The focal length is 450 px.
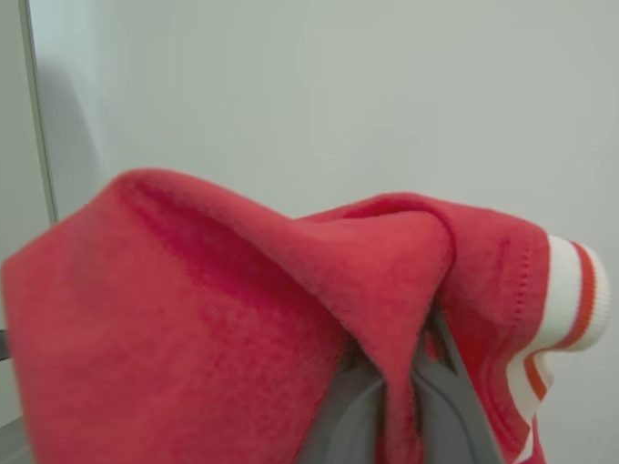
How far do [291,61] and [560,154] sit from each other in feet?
1.415

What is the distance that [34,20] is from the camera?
3.066 ft

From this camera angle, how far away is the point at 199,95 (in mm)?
859

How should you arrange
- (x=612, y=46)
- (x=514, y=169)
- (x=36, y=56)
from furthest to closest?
(x=36, y=56) → (x=514, y=169) → (x=612, y=46)

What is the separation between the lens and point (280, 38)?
74.0 cm

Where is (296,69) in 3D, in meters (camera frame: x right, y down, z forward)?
(-0.019, -0.251, 0.734)

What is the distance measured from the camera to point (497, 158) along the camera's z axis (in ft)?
1.870

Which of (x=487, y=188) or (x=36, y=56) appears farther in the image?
(x=36, y=56)

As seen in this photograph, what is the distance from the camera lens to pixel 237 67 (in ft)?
2.621

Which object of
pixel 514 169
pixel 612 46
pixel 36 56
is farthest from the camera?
pixel 36 56

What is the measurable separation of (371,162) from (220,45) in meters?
0.335

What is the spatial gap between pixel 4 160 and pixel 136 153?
0.213m

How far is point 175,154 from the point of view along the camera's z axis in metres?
0.924

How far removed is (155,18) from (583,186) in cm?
77.7

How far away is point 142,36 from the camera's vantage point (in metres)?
0.908

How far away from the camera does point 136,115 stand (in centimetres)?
96.3

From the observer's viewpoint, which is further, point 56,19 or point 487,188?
point 56,19

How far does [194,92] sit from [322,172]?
0.960 ft

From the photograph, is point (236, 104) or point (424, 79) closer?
point (424, 79)

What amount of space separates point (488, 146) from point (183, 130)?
57.0 cm

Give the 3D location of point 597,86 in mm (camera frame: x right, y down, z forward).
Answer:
(338, -177, 486)

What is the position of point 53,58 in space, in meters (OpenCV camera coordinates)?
(-0.476, -0.324, 0.970)

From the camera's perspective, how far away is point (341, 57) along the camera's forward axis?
0.684m
